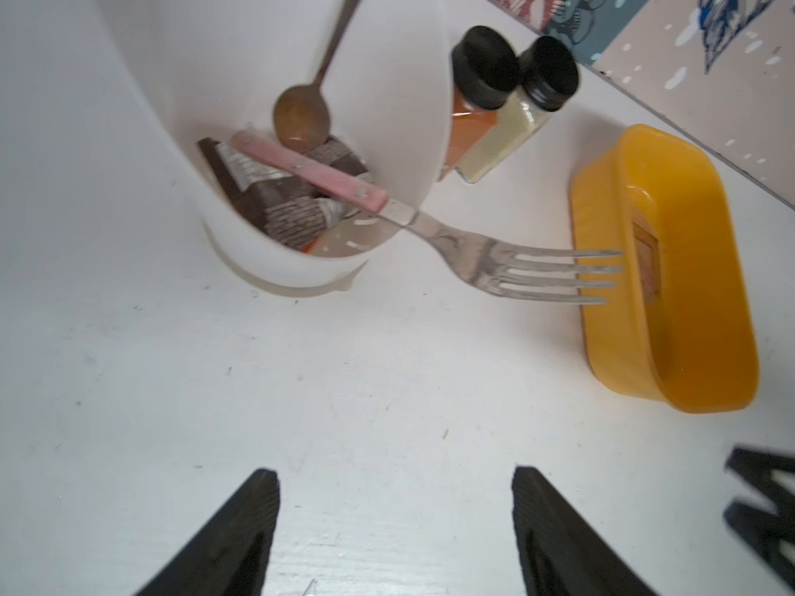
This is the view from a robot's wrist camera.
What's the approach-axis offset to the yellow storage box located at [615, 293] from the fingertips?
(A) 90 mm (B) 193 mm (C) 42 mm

B

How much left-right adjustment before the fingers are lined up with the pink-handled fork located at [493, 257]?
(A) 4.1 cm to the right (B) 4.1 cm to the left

A

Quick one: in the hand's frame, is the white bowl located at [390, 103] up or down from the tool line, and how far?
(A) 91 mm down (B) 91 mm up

B

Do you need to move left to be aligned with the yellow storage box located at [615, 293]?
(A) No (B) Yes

A

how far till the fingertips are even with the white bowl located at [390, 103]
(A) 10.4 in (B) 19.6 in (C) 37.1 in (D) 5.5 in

D

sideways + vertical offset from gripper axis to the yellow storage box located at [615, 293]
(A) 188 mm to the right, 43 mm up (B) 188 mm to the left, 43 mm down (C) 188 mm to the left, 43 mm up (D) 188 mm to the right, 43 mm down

D

